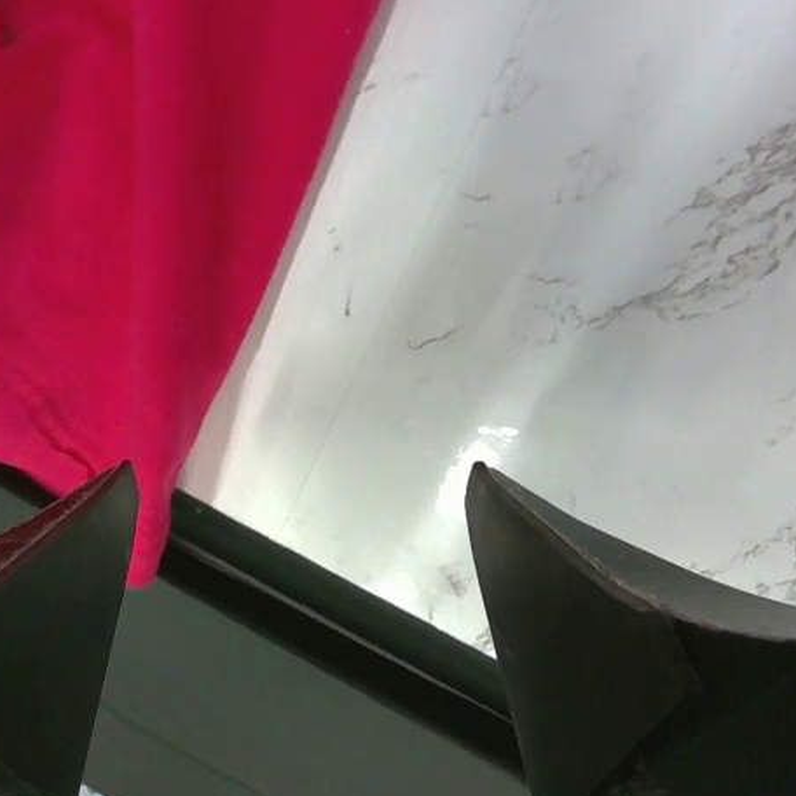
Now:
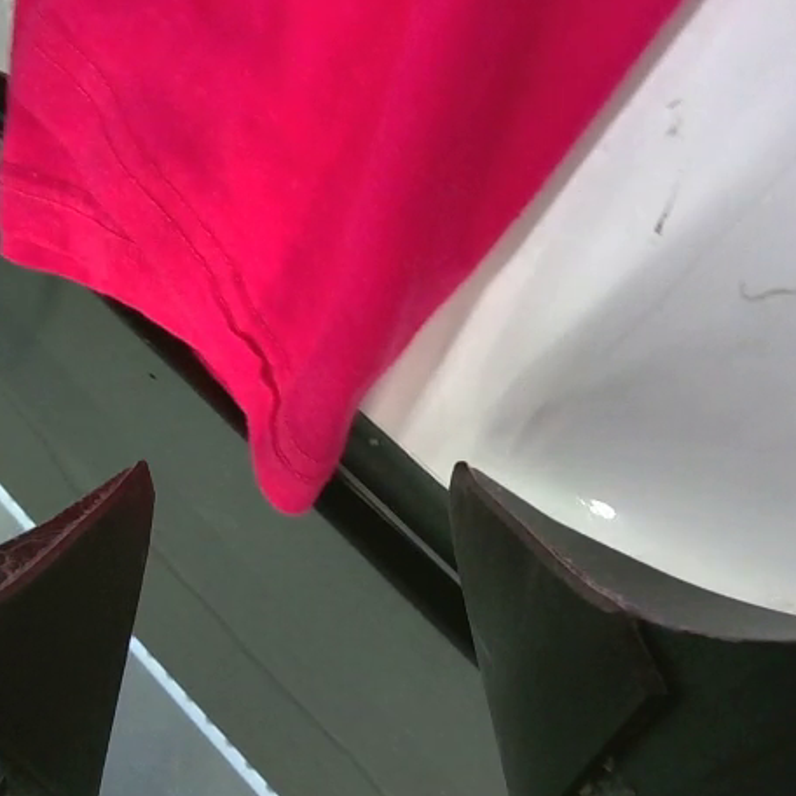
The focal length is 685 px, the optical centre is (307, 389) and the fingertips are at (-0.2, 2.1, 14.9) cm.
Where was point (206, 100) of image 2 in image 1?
out of view
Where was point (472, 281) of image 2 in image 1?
[235, 373]
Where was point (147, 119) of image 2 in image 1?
out of view
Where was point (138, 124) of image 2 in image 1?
out of view
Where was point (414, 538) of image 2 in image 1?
[273, 593]
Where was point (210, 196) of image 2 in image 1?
[13, 345]
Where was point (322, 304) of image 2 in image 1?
[126, 411]
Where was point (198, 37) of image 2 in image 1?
out of view
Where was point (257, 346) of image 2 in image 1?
[81, 457]
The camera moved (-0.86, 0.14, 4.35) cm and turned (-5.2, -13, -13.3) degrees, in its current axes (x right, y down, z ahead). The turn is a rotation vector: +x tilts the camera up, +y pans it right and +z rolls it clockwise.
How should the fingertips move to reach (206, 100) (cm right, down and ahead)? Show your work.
In image 1: out of view, so can't triangulate
Depth by eye ~ 15.8 cm
Right of the camera = (x - centre x) * depth / focal length = (206 - 307) * 15.8 / 685 = -2.3 cm
Down from the camera = (y - centre y) * depth / focal length = (100 - 389) * 15.8 / 685 = -6.7 cm
Offset = (right, down, depth) - fingertips = (-2.3, -6.7, 15.8) - (-0.2, 2.1, 14.9) = (-2.1, -8.8, 0.9) cm
Between the fingers? no
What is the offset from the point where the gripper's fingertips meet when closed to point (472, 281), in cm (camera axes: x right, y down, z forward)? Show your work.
In image 1: (235, 373)
Lens distortion: small
With the camera's turn undone = (235, 373) rotated by (5.2, 13, 13.3) degrees = (403, 312)
Shift in x = 403 - 472 = -69 px
Pixels from centre = 403 - 307 = 96 px
Depth = (focal length * move right - pixels from centre * move ahead) / shift = (685 * (-0.86) - 96 * 4.35) / (-69) = (-589.1 - 417.6) / (-69) = -1006.7 / (-69) = 14.6 cm
Right of the camera = (x - centre x) * depth / focal length = (472 - 307) * 14.6 / 685 = 3.5 cm
Down from the camera = (y - centre y) * depth / focal length = (281 - 389) * 14.6 / 685 = -2.3 cm
Offset = (right, down, depth) - fingertips = (3.5, -2.3, 14.6) - (-0.2, 2.1, 14.9) = (3.7, -4.4, -0.3) cm
Between the fingers? no
